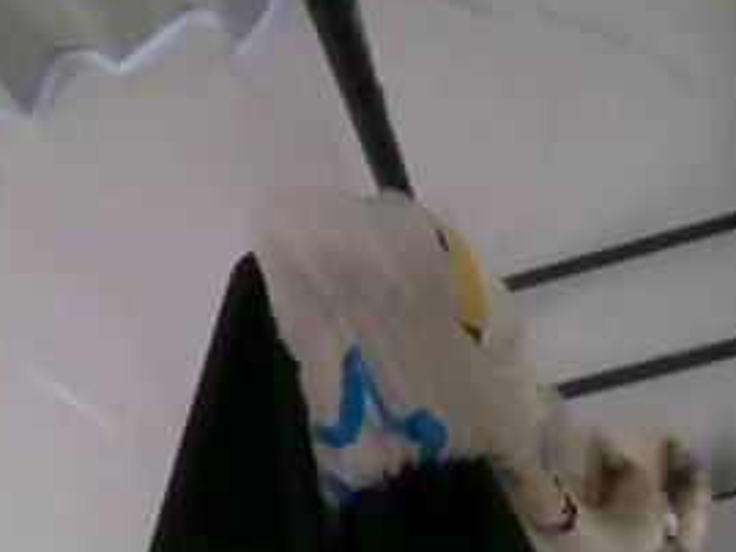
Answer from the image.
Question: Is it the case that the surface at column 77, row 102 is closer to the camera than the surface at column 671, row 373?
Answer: no

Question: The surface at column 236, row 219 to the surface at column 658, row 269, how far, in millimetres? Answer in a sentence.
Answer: The 3D distance between the surface at column 236, row 219 and the surface at column 658, row 269 comes to 523 mm.

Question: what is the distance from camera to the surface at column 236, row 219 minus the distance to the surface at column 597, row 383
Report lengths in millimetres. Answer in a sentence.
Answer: From the viewpoint, the surface at column 236, row 219 is farther than the surface at column 597, row 383 by approximately 167 mm.

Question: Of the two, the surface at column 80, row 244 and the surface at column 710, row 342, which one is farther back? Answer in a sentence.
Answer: Of the surface at column 80, row 244 and the surface at column 710, row 342, the more distant from the viewpoint is the surface at column 80, row 244.

